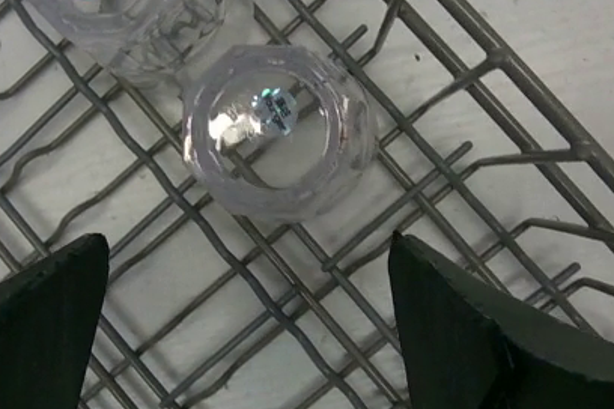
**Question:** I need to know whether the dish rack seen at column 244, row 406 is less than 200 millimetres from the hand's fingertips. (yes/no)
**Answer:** Yes

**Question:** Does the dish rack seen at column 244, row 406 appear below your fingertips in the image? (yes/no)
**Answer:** Yes

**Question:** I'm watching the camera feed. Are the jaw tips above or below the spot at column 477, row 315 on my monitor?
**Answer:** Above

